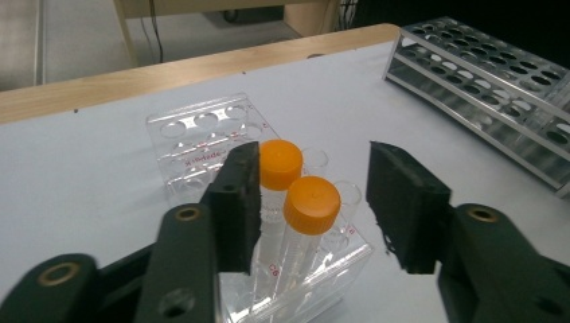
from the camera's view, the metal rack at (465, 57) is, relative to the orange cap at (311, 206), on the right.
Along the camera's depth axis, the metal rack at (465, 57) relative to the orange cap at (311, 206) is farther.
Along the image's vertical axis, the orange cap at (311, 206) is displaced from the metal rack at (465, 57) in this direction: down.
